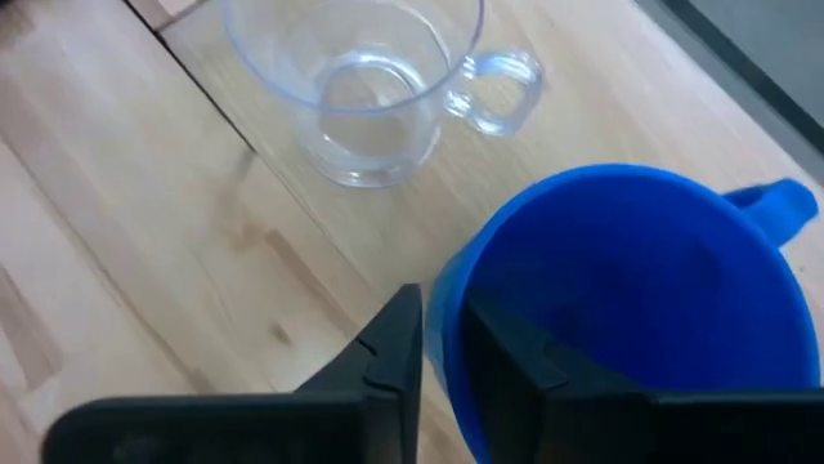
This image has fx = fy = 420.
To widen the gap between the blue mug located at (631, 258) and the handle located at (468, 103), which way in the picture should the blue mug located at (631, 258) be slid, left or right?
right
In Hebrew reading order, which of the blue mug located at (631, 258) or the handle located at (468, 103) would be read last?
the handle
